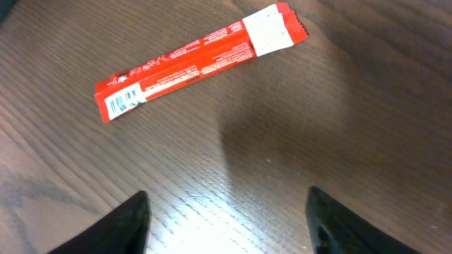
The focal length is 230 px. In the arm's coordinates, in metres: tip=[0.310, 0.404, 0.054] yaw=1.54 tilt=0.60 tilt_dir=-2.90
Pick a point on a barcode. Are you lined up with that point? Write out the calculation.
Barcode: pixel (123, 101)
Where the gripper would land if it went straight down: (240, 190)
Offset right in the picture ≈ -0.084 m
Offset up in the picture ≈ 0.063 m
Picture right, in the arm's axes = (cos(yaw), sin(yaw)) = (cos(1.54), sin(1.54)) = (0.031, 1.000)
Picture up, in the arm's axes = (-sin(yaw), cos(yaw)) = (-1.000, 0.031)
Move = offset right * picture right + offset up * picture up = -0.084 * (0.031, 1.000) + 0.063 * (-1.000, 0.031) = (-0.066, -0.082) m
New position = tip + move = (0.310, 0.404) + (-0.066, -0.082) = (0.244, 0.322) m
Distance to move = sqrt((-0.066)^2 + (-0.082)^2) = 0.105 m
Lined up (within 0.02 m)? 0.105 >= 0.02, so no
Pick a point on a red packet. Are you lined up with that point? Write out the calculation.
Red packet: pixel (269, 31)
Where the gripper would land if it went straight down: (240, 190)
Offset right in the picture ≈ 0.022 m
Offset up in the picture ≈ 0.107 m
Picture right, in the arm's axes = (cos(yaw), sin(yaw)) = (cos(1.54), sin(1.54)) = (0.031, 1.000)
Picture up, in the arm's axes = (-sin(yaw), cos(yaw)) = (-1.000, 0.031)
Move = offset right * picture right + offset up * picture up = 0.022 * (0.031, 1.000) + 0.107 * (-1.000, 0.031) = (-0.106, 0.025) m
New position = tip + move = (0.310, 0.404) + (-0.106, 0.025) = (0.204, 0.429) m
Distance to move = sqrt((-0.106)^2 + 0.025^2) = 0.109 m
Lined up (within 0.02 m)? 0.109 >= 0.02, so no
